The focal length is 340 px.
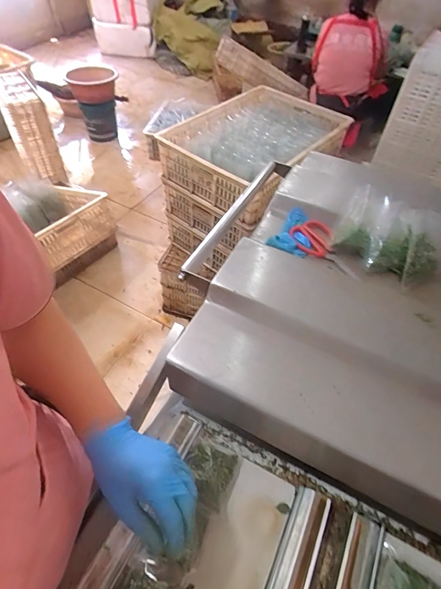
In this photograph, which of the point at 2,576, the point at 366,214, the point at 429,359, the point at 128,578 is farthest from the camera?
the point at 366,214

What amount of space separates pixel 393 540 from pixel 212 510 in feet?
0.844

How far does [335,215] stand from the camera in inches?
26.83

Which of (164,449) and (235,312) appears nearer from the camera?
(164,449)

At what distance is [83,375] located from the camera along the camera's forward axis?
1.339 feet

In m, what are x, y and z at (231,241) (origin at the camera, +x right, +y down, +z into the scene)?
(0.039, -0.197, 1.262)

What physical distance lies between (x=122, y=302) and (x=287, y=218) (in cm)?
128.0

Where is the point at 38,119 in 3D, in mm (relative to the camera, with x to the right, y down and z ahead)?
(-1037, -995, 1953)

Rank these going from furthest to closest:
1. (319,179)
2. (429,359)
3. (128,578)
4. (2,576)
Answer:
(319,179) → (429,359) → (128,578) → (2,576)

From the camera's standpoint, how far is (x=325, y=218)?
68.1 cm

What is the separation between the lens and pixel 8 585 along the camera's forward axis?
281 millimetres

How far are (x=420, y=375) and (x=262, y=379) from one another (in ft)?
0.709

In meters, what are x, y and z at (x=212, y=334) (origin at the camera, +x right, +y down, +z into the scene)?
(-0.013, 0.062, 0.531)

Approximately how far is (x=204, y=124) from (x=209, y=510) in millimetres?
1305

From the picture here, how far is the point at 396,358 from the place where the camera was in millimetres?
481

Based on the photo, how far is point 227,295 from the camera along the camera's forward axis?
0.549 m

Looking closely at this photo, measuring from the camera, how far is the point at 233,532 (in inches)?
18.85

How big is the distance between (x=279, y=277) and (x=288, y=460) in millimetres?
299

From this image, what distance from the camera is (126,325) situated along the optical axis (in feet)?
5.574

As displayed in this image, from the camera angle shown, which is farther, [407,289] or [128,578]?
[407,289]

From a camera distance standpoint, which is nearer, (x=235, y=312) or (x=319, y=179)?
(x=235, y=312)

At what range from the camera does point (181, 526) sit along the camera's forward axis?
35.6cm

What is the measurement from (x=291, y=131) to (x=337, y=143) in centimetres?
21.6
